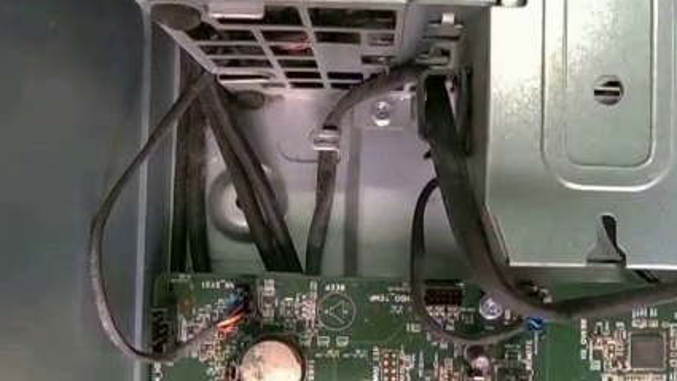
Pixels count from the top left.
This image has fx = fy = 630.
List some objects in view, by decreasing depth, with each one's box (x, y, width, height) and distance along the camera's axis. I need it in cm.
1. black cable: [185, 100, 27, 173], 22.1 cm
2. black cable: [169, 67, 22, 206], 22.0 cm
3. silver metal bracket: [309, 128, 32, 28], 22.0 cm
4. black cable: [201, 99, 83, 174], 21.7 cm
5. black cable: [202, 75, 101, 198], 20.9 cm
6. black cable: [304, 64, 121, 212], 17.7 cm

